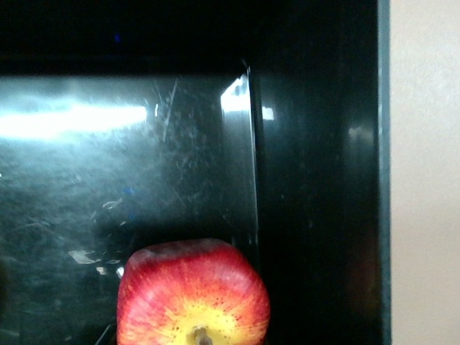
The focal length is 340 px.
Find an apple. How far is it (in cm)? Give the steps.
Location: (193, 301)
Edge pixels: (117, 323), (268, 323)
Apparent size = 268 − 117 = 151 px
Actual size ≈ 6.2 cm
Depth = focal length × actual size / apparent size = 340 × 6.2 / 151 = 14.0 cm
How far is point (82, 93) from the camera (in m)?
0.170
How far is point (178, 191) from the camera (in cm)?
18.7
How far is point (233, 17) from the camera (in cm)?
14.4
